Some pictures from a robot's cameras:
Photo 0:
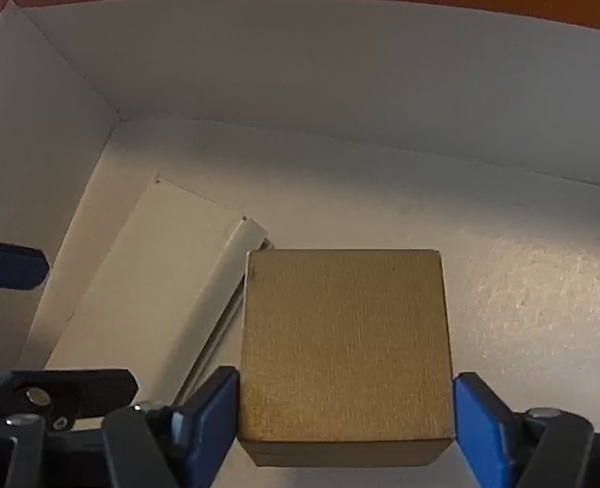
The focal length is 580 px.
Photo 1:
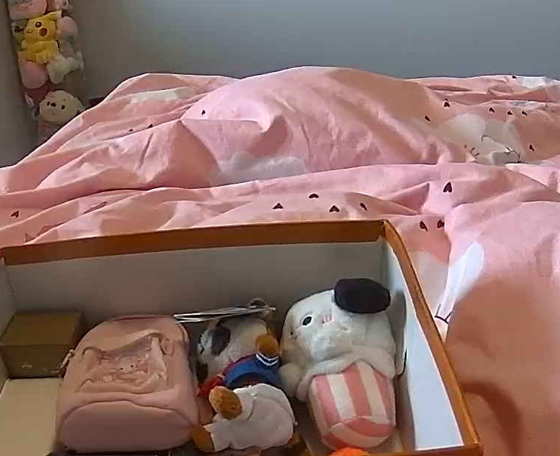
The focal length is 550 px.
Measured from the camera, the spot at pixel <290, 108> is 75.7 cm away.
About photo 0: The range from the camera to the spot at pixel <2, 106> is 25.1 cm.
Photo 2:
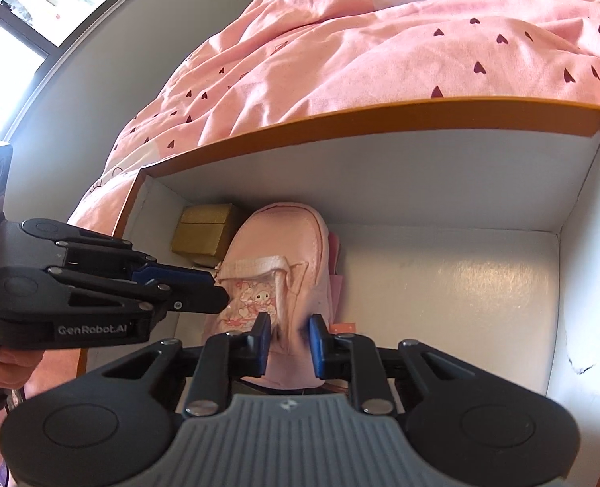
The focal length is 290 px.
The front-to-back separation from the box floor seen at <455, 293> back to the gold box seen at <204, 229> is 5.5 cm.
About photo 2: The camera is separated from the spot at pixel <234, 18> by 136.0 cm.
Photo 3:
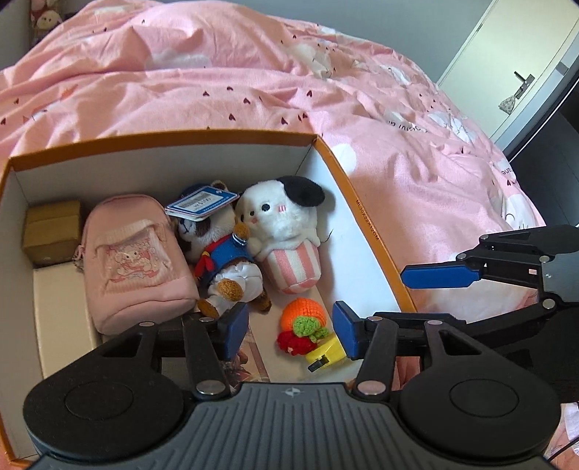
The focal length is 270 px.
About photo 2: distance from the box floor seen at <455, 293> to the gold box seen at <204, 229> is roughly 18.7 cm
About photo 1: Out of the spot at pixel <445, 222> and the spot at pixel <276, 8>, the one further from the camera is the spot at pixel <276, 8>.
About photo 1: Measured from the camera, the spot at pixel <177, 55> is 216.5 cm away.
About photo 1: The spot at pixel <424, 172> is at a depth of 62.8 cm.
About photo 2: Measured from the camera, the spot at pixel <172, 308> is 15.7 cm away.
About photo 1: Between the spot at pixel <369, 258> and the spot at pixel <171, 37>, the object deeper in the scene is the spot at pixel <171, 37>.
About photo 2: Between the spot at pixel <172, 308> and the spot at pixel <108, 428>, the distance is 12.2 cm.
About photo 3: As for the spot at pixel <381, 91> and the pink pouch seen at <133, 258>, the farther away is the spot at pixel <381, 91>.
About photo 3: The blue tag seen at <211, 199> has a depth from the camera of 22.7 cm.
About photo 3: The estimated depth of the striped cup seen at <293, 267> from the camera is 25.0 cm.
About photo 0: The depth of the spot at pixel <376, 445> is 13.4 cm.
